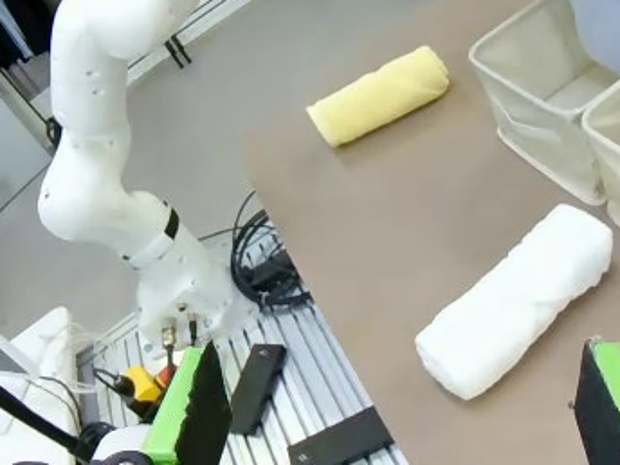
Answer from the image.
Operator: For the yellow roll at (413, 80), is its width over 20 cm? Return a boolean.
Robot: False
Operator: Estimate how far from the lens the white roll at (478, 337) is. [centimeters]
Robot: About 59.3 cm
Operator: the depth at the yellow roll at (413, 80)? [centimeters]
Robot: About 96.9 cm
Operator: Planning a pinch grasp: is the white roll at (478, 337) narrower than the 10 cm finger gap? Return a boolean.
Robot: True
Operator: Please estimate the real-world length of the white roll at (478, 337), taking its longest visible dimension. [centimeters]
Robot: About 21.9 cm
